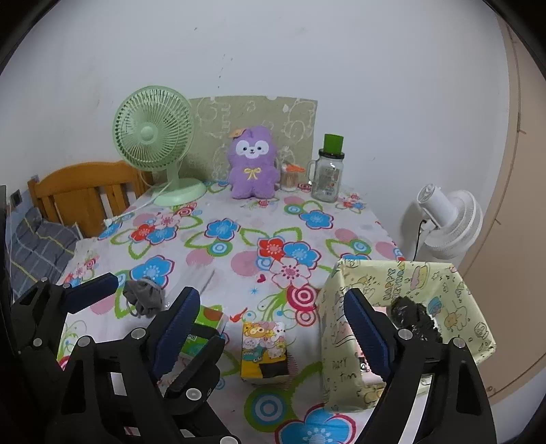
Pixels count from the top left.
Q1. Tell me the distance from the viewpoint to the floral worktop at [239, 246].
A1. roughly 15.6 in

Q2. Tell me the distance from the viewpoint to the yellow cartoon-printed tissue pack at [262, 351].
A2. roughly 8.1 in

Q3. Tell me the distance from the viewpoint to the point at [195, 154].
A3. roughly 24.7 in

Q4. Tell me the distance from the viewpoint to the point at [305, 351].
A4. roughly 9.0 in

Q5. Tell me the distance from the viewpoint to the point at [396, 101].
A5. roughly 20.1 in

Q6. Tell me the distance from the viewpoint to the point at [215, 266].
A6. roughly 13.7 in

